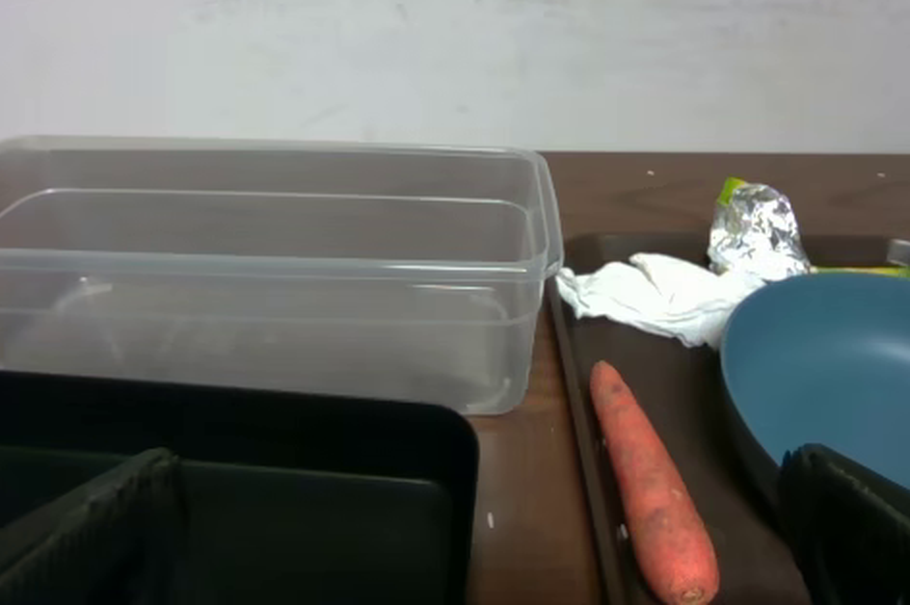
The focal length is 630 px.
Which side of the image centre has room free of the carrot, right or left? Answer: left
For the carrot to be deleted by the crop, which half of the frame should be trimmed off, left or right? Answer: right
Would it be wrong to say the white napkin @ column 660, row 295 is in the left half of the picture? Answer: yes
